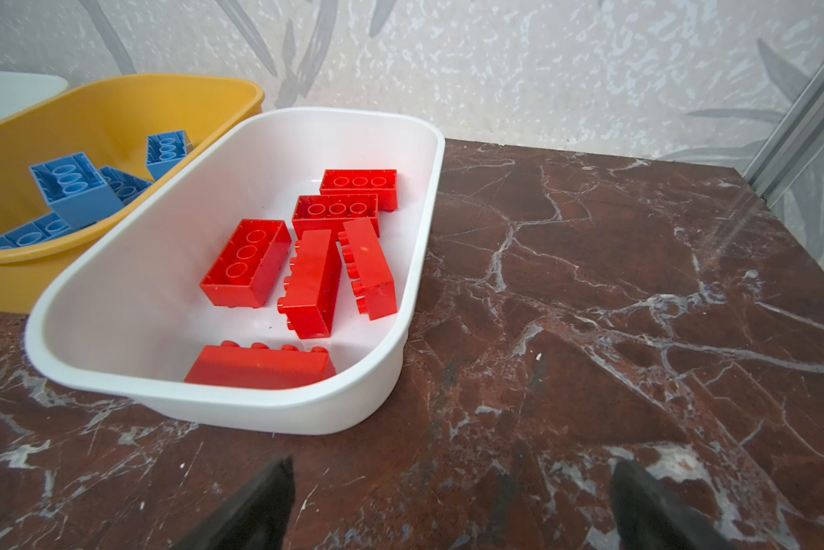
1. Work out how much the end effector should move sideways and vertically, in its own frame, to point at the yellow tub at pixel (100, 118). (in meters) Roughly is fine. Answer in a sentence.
The in-plane displacement from the gripper axis to the yellow tub at pixel (100, 118) amounts to 0.32 m left and 0.09 m up.
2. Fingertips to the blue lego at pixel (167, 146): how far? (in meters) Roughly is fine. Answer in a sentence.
Measured at the fingertips, my distance to the blue lego at pixel (167, 146) is 0.38 m.
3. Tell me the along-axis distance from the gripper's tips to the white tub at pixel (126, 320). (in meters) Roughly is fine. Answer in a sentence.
The remaining forward travel before the fingers are even with the white tub at pixel (126, 320) is 0.08 m.
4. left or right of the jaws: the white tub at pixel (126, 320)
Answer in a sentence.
In this image, the white tub at pixel (126, 320) sits on the gripper's left.
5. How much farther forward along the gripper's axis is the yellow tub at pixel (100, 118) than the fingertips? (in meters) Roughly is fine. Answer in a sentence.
The gripper's remaining advance to be level with the yellow tub at pixel (100, 118) is 0.28 m.
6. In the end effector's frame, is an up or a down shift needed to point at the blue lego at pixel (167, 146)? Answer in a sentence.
In the gripper's frame, pointing straight at the blue lego at pixel (167, 146) requires the gripper to move up.
